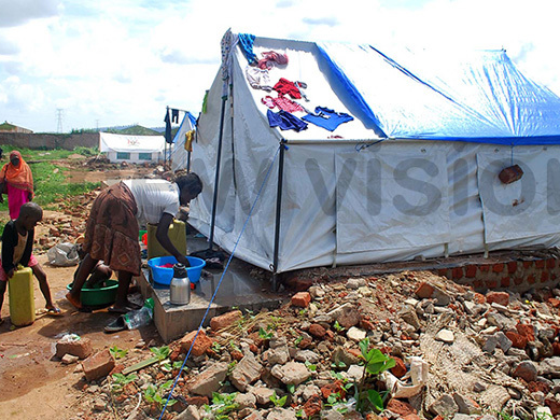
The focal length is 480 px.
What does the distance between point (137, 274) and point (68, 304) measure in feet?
3.36

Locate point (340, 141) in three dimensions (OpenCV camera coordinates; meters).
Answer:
(0.63, -0.71, 4.96)

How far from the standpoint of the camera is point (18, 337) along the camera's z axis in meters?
4.14

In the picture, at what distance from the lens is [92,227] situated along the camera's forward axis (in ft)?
14.9

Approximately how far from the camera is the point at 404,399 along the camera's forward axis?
3089 millimetres

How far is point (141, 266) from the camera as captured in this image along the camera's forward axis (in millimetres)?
5059

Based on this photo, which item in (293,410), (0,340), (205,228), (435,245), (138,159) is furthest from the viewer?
(138,159)

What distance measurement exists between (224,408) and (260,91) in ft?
12.1

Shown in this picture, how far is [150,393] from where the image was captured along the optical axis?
10.4 feet

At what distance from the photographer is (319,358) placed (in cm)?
351

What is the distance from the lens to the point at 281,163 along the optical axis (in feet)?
15.5

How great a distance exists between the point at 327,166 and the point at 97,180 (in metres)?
15.8

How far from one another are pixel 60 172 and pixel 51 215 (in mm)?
12348

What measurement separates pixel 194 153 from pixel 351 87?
3.14 m

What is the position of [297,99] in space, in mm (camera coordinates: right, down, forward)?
(208, -1296, 5620)

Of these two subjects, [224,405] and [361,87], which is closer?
[224,405]

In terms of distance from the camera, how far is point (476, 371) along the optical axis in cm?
353

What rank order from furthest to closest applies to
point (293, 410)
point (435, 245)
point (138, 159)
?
point (138, 159) > point (435, 245) > point (293, 410)

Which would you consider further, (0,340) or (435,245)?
(435,245)

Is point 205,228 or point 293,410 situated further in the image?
point 205,228

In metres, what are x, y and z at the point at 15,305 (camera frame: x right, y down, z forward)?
(-2.37, 0.85, 4.26)

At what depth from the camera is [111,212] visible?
4405mm

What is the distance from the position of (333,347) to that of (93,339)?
2.11m
